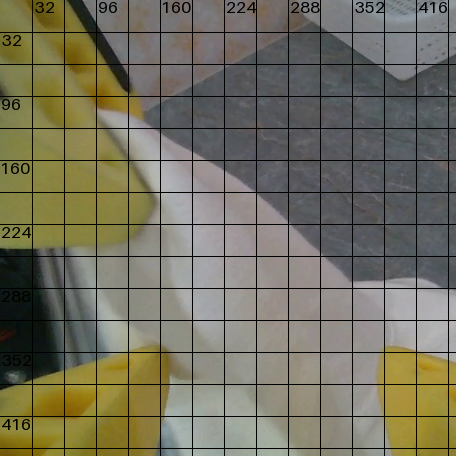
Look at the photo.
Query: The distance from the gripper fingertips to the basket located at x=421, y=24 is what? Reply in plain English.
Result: approx 42.4 cm
